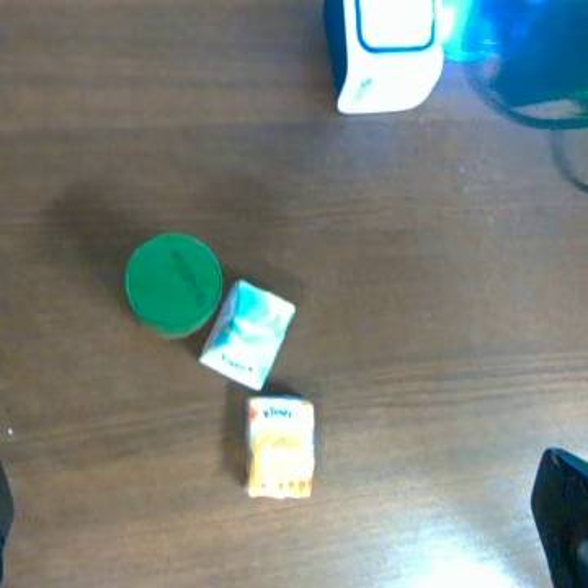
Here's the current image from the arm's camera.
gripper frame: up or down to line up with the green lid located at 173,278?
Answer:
down
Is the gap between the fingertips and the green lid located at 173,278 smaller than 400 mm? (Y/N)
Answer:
Y
